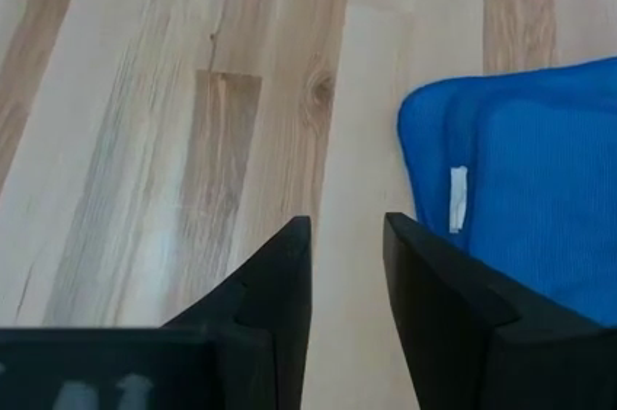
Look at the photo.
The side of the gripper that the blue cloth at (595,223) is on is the right.
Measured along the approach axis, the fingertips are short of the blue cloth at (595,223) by 12.2 cm.
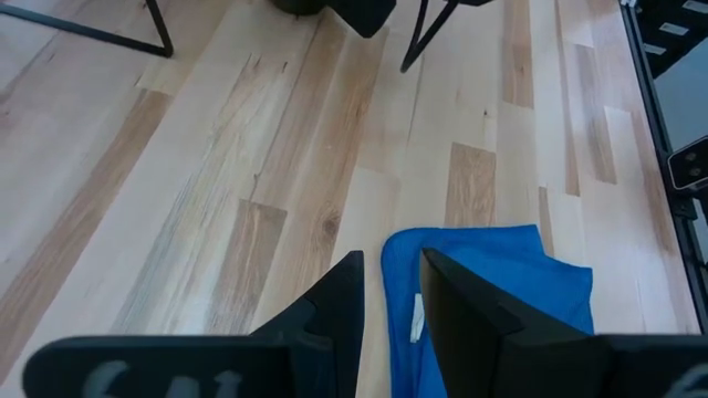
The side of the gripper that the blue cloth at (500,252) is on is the right.
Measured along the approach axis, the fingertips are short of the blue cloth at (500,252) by 17.1 cm.
